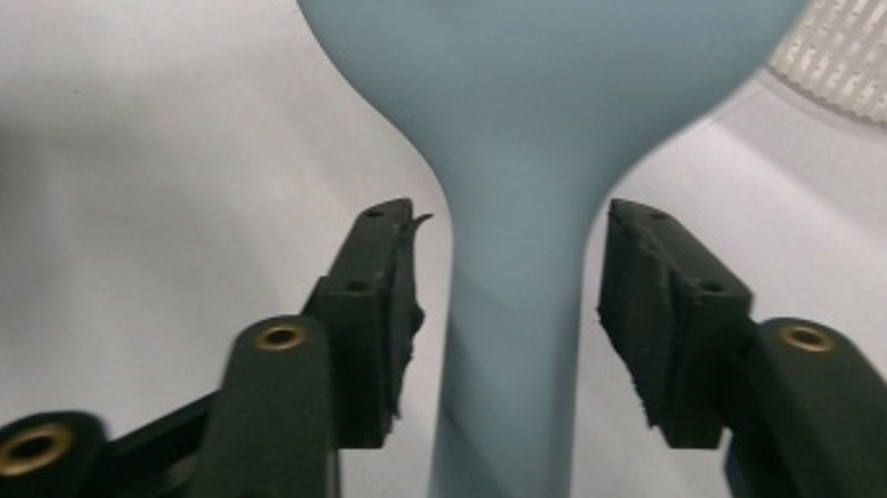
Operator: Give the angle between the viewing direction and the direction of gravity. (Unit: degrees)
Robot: 34°
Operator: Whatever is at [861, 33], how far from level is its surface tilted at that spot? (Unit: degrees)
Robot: 85°
